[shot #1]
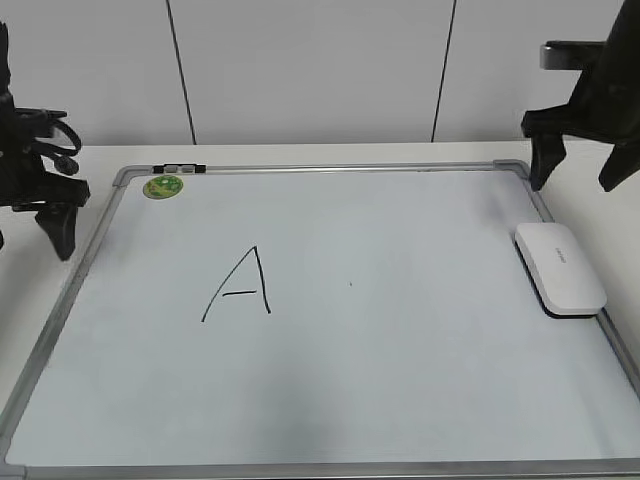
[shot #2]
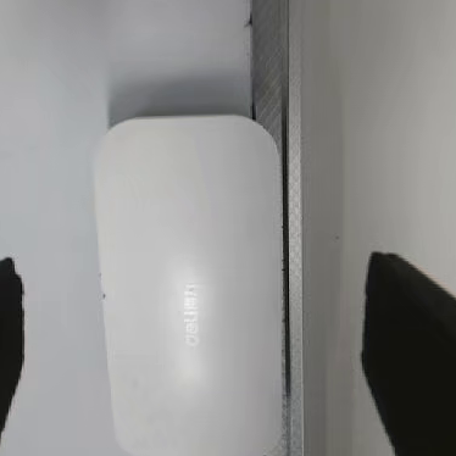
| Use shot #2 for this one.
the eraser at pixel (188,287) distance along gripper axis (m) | 0.098 |
